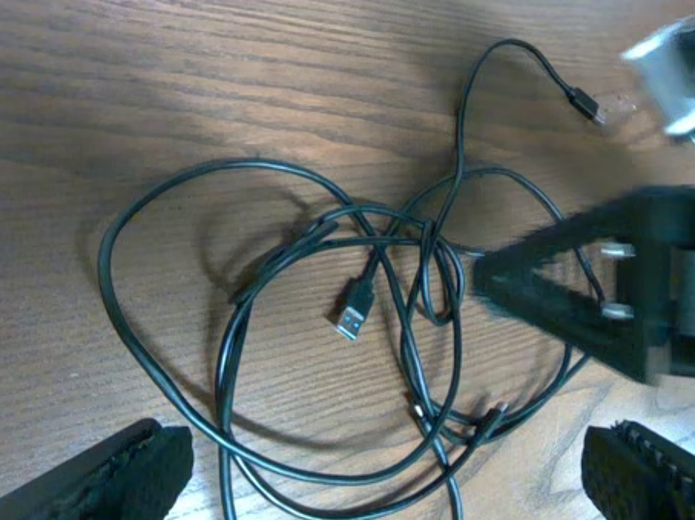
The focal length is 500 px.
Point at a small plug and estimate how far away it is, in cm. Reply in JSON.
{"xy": [358, 307], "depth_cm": 26.5}
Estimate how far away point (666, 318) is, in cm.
15.5
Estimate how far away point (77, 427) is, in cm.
19.6
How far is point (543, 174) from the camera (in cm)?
38.2
